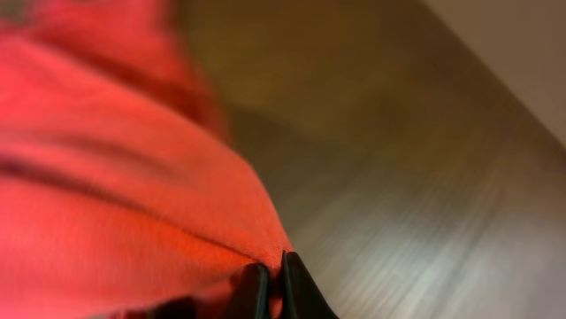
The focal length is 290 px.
point (163, 296) depth (from camera) ... 21.3 cm
point (110, 155) depth (from camera) ... 23.1 cm
point (274, 213) depth (from camera) ... 24.9 cm
